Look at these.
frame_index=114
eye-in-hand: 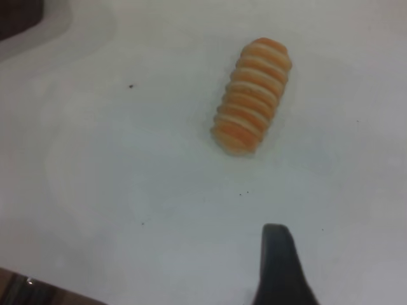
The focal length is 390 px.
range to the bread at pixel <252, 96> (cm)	42.3
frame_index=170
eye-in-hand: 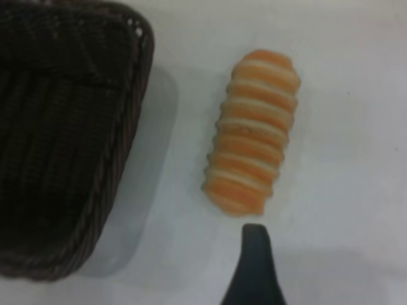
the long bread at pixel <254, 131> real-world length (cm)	15.0
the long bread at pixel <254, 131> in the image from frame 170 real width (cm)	6.1
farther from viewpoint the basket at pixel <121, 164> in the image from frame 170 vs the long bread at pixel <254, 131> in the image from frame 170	long bread
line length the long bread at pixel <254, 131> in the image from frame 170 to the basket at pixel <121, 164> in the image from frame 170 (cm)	11.3
